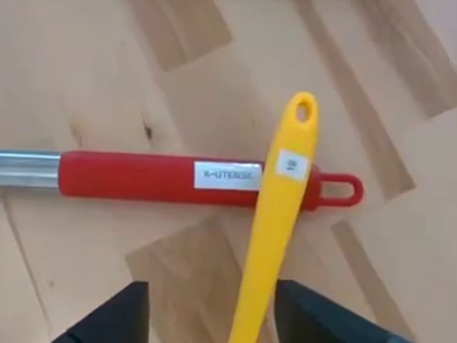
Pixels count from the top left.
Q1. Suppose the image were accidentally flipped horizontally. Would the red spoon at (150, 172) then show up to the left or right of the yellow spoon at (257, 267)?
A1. Right

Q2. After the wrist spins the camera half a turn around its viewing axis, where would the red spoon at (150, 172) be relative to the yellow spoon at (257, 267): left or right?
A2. Right

